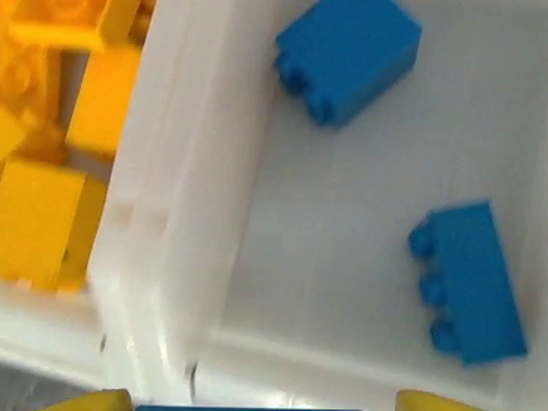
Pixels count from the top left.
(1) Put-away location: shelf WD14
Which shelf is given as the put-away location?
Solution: Shelf WD14
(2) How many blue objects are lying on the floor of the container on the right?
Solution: There are two blue objects lying there.
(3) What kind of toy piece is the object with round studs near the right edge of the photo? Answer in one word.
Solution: Brick
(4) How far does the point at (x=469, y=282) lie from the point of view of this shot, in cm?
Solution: about 17.4 centimetres
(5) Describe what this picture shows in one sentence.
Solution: Two blue toy bricks lie in a white container, next to another white container holding several yellow-orange bricks.
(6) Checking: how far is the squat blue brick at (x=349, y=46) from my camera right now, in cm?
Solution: about 19.3 centimetres
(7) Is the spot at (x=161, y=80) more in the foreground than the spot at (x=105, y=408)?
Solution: no
